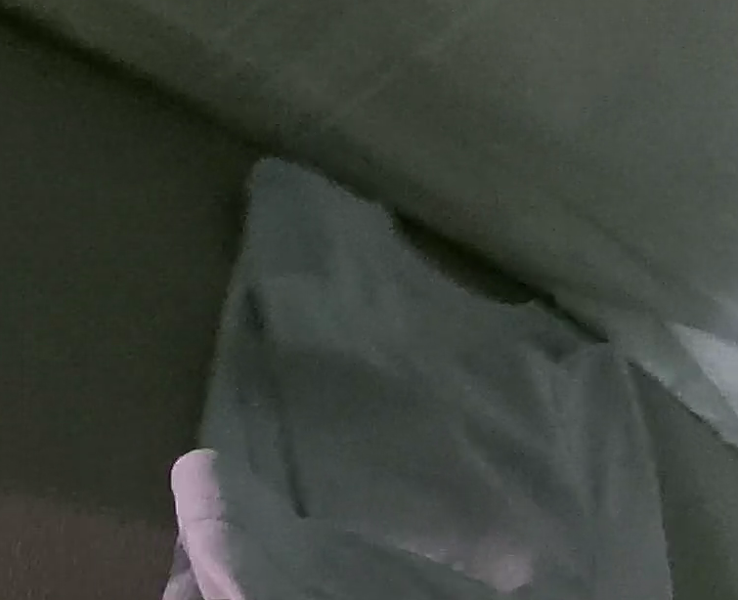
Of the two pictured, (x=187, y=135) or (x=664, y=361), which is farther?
(x=664, y=361)

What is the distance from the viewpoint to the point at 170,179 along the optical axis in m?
0.387

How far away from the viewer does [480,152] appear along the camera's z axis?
0.481 metres

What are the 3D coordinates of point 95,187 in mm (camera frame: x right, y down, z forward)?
(-135, -61, 346)

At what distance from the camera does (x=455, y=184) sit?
49.6cm

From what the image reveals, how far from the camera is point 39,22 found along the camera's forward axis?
42.6 centimetres

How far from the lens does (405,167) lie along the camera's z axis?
48.9 centimetres

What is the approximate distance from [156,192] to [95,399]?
148 mm

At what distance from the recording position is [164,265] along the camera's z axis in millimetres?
334

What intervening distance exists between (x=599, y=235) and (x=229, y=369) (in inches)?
12.90

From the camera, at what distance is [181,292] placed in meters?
0.325

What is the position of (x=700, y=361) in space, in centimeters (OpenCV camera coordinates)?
(29.3, 4.1, 59.1)

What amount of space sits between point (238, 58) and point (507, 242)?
0.226m

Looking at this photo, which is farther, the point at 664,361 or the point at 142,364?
the point at 664,361

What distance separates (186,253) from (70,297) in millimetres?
74

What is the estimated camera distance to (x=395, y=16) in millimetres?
420

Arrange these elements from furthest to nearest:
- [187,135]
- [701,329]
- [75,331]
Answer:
[701,329] > [187,135] > [75,331]

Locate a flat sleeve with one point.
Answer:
(410, 440)
